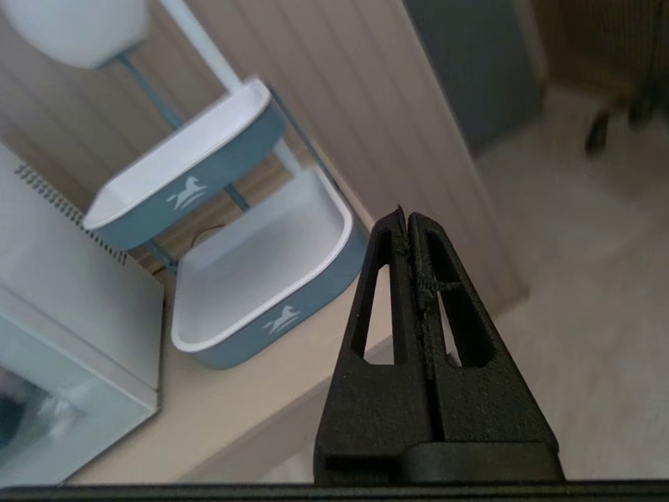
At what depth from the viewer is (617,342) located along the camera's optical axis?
124.7 centimetres

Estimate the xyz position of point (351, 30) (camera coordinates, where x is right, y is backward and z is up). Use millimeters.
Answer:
(40, -1019, 497)

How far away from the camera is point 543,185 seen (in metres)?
1.803

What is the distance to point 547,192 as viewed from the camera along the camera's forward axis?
1771 mm

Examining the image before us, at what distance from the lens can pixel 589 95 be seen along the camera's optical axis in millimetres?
2023

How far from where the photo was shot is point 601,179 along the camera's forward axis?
166.8 cm

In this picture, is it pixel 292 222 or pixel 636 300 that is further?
pixel 636 300

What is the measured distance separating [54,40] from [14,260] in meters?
0.336

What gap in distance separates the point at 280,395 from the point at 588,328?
1113 mm

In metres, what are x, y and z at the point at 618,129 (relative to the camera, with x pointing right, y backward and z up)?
(1.186, -1.796, 0.508)

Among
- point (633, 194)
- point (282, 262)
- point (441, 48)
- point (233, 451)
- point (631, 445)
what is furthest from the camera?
point (441, 48)

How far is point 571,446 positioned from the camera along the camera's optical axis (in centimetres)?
113.4

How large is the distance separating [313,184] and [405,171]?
38.9cm

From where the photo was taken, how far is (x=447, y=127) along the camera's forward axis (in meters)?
1.183

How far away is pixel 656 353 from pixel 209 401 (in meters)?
1.183

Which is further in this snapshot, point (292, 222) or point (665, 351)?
point (665, 351)

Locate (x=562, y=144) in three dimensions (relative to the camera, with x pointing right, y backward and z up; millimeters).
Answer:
(997, -1907, 466)

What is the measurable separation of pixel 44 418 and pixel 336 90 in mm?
842

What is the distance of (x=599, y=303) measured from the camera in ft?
4.437

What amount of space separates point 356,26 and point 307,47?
0.395 feet

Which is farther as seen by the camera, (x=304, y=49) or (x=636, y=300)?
(x=636, y=300)

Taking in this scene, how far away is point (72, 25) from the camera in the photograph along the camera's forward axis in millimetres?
699

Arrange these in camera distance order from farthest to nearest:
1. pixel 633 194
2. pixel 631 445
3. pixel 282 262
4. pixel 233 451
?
pixel 633 194 > pixel 631 445 > pixel 282 262 > pixel 233 451
